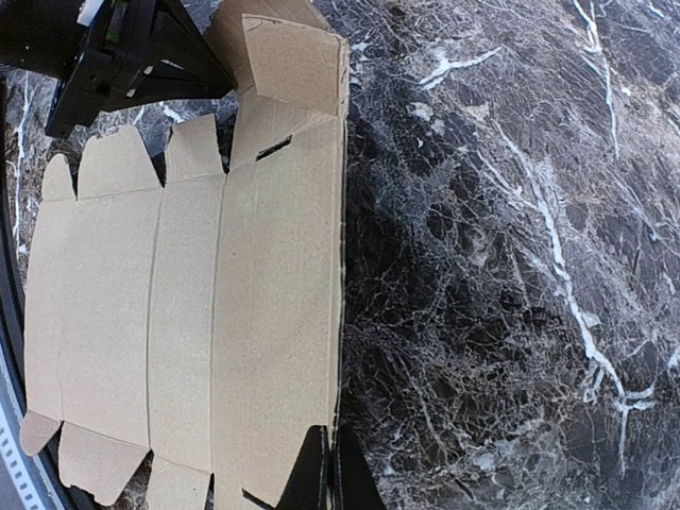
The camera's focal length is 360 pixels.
**What's the range from the camera to the point at (140,359), in m? Reply in plain English.**
Looks like 0.200 m.

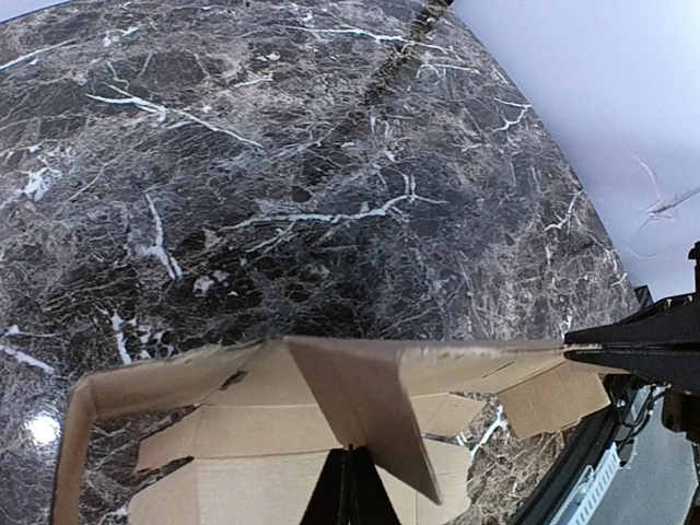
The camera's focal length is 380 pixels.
**What's the range from the camera to the point at (614,47), in m? Reply in plain English.**
Looks like 0.450 m.

